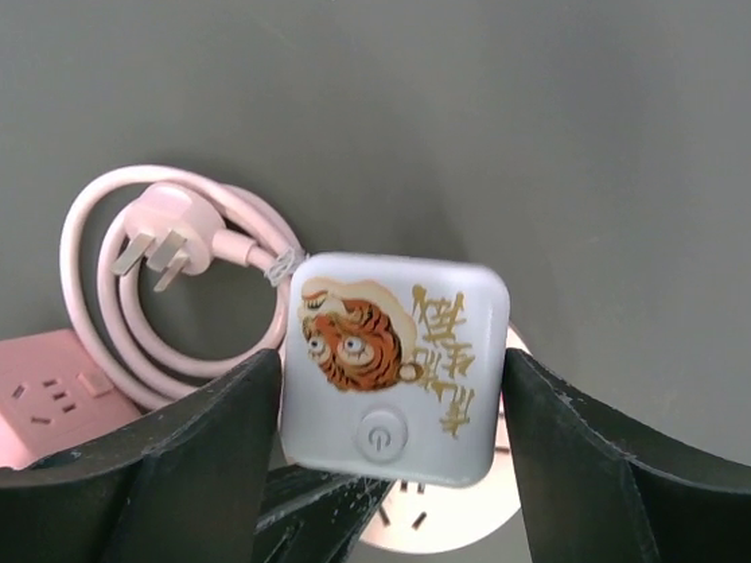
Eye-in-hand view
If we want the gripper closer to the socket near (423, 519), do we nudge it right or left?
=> right
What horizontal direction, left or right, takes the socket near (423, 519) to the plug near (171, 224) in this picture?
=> left
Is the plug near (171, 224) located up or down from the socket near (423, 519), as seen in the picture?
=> up
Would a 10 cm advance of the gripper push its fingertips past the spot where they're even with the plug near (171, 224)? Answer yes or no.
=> Yes.
